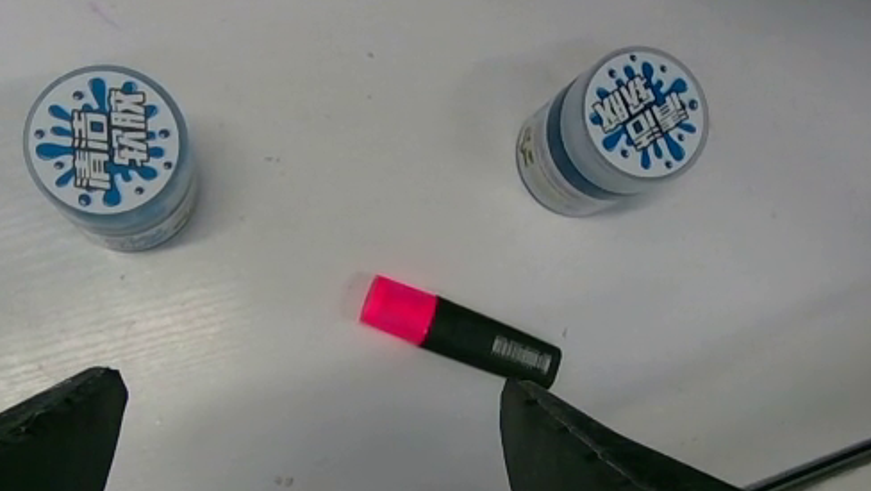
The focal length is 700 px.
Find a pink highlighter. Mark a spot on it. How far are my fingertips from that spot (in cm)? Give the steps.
Where the fingertips would meet: pixel (307, 390), depth ≈ 14.9 cm
Pink highlighter: pixel (429, 322), depth ≈ 34.3 cm
Forward = object depth − fingertip depth = 34.3 − 14.9 = 19.4 cm
Right of the fingertips ≈ 5.2 cm
Down from the fingertips ≈ -1.2 cm
Distance = √(forward² + right² + down²) = √(19.4² + 5.2² + (-1.2)²) = 20.1 cm
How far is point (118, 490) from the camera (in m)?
0.331
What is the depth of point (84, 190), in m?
0.272
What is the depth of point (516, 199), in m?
0.373
